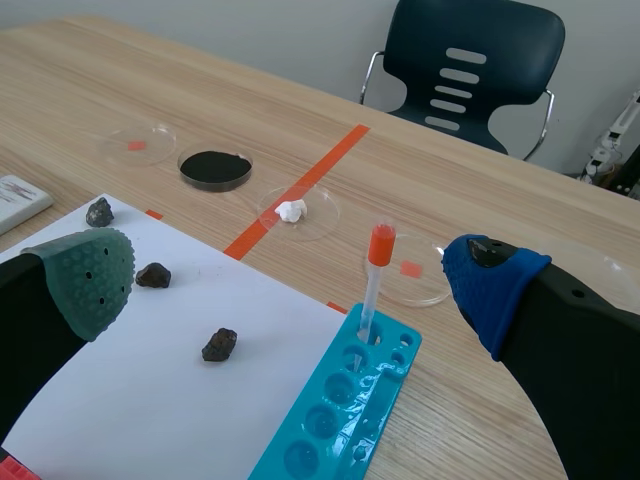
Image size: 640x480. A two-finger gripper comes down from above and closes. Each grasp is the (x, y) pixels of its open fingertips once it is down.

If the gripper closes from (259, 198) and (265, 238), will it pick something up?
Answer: No

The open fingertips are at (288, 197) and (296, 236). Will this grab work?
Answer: Yes

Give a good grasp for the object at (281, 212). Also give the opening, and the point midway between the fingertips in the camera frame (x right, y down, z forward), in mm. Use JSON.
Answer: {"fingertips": [[267, 212], [316, 216]], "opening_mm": 54, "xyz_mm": [-38, -26, 431]}

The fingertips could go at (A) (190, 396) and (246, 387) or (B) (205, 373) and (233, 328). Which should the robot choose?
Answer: B

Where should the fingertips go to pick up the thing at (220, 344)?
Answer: [[199, 385], [241, 319]]

